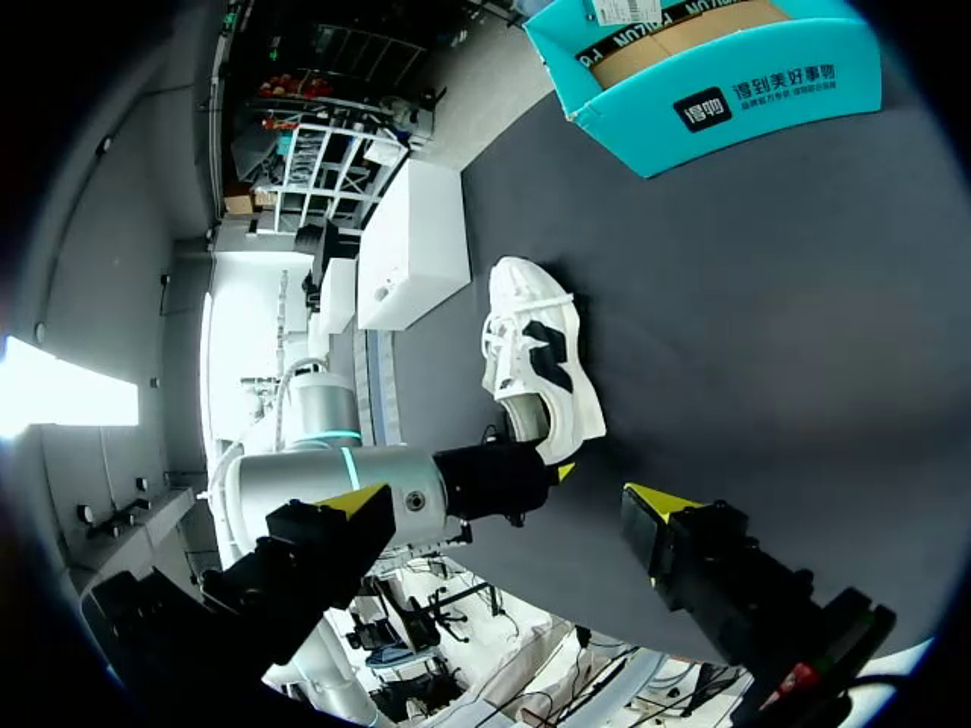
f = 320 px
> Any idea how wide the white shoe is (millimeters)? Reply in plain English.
The breadth of the white shoe is about 124 mm.
